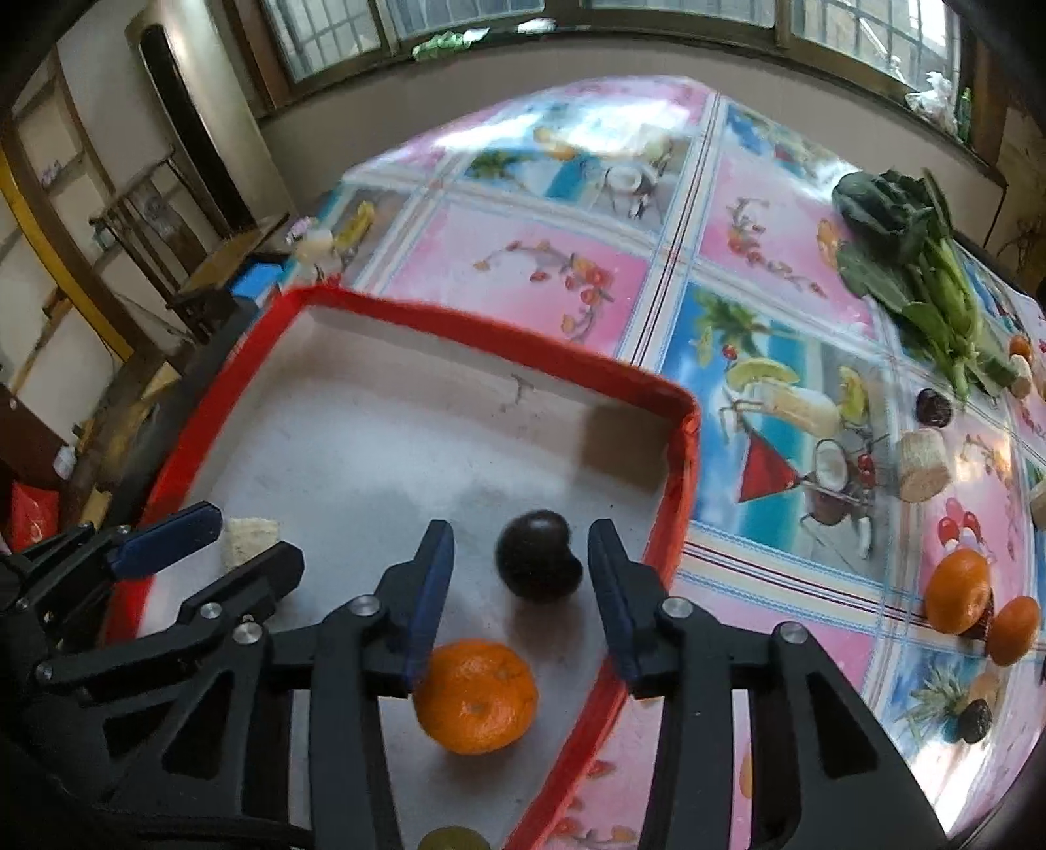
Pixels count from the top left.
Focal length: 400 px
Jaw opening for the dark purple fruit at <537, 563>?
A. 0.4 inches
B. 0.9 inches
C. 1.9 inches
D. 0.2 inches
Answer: B
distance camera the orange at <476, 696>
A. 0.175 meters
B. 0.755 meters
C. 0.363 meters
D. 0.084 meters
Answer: D
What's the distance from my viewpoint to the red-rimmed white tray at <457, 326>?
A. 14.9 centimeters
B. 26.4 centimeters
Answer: A
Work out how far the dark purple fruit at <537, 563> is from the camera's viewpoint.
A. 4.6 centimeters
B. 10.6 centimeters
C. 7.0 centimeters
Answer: B
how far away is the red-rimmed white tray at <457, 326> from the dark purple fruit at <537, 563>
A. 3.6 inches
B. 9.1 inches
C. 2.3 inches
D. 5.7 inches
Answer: A
